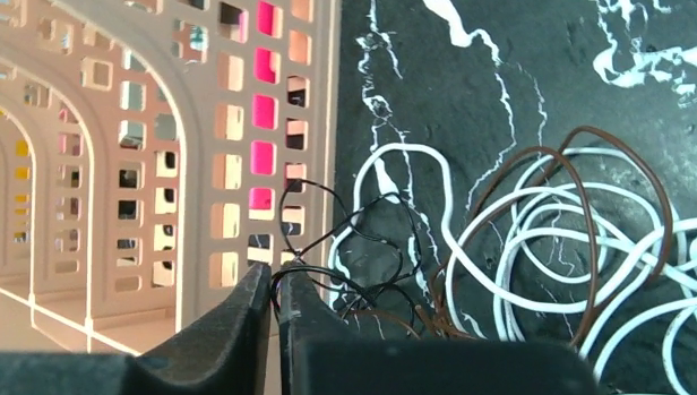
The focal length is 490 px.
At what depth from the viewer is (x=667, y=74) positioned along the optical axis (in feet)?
0.56

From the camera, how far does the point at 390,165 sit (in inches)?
9.16

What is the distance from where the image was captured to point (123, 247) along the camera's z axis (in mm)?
254

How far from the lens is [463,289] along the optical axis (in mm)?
209

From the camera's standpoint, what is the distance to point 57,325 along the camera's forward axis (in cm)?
28.5

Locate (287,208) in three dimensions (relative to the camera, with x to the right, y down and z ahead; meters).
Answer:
(-0.032, 0.006, 0.254)

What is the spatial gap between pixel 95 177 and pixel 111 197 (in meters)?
0.01

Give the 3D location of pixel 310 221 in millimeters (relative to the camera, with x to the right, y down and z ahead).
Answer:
(-19, 12, 242)

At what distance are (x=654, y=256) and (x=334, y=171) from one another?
140 millimetres

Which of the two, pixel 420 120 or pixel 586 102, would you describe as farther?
pixel 420 120

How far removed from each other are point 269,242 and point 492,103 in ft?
0.38

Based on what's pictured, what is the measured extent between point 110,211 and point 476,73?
0.18 metres

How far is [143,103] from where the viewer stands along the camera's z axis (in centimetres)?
25.3

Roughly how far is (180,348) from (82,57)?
201mm

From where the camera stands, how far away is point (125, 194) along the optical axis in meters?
0.24

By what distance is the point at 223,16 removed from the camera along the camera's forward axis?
20.4cm

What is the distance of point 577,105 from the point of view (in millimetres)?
186

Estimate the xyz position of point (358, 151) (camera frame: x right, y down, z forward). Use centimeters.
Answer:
(0.4, -2.3, 24.4)

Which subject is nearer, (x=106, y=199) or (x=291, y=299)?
(x=291, y=299)

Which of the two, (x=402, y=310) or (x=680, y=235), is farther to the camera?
(x=402, y=310)

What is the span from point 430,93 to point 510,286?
3.49 inches

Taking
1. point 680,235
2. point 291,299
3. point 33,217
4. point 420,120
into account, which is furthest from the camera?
point 33,217

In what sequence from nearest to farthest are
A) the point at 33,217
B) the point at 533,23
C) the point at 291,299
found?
the point at 291,299 → the point at 533,23 → the point at 33,217
